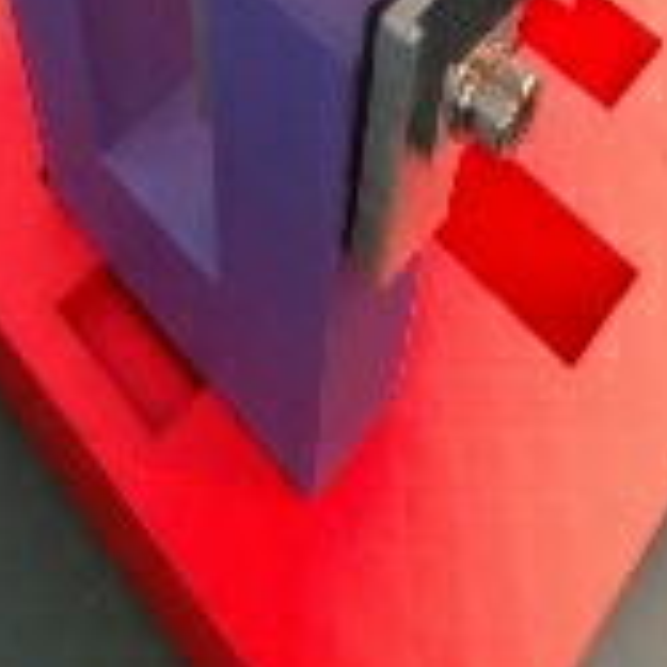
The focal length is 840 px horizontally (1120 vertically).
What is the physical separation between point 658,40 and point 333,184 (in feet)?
0.61

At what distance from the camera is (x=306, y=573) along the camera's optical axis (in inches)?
7.36

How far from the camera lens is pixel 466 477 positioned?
201 mm

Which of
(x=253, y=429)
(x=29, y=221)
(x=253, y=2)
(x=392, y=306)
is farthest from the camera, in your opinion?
(x=29, y=221)

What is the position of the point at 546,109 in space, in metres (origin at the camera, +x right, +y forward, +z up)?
(0.064, 0.257, 0.051)

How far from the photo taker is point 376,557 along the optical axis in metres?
0.19

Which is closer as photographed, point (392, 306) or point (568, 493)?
point (392, 306)

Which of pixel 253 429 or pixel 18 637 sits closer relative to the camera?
pixel 253 429

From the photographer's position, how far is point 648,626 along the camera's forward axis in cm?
24.6

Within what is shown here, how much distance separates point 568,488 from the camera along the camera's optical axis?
0.20 metres

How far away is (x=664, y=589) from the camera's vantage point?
251 millimetres

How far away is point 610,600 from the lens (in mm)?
191

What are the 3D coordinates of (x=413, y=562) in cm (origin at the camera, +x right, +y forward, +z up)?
(1.8, 19.0, -3.9)

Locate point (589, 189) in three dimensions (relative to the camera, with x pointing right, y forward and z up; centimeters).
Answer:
(7.2, 24.4, 3.1)

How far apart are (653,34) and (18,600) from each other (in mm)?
235

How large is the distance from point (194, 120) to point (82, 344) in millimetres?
57

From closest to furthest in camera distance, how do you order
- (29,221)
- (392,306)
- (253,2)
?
1. (253,2)
2. (392,306)
3. (29,221)

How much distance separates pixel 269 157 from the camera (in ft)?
0.46

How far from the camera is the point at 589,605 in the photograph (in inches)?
7.48

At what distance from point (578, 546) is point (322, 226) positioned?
0.315 feet

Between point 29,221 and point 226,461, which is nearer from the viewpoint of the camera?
point 226,461

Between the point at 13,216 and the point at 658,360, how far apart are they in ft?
0.57
